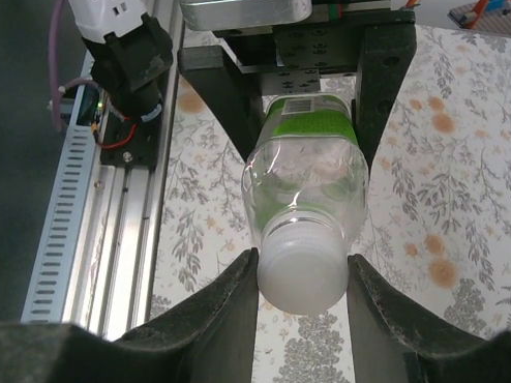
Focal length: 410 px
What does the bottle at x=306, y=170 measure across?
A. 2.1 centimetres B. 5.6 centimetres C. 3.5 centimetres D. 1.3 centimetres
B
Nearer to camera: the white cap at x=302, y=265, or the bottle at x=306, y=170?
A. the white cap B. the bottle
A
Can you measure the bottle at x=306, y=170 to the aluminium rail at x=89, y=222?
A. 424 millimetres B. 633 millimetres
A
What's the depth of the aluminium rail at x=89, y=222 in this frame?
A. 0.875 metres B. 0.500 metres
B
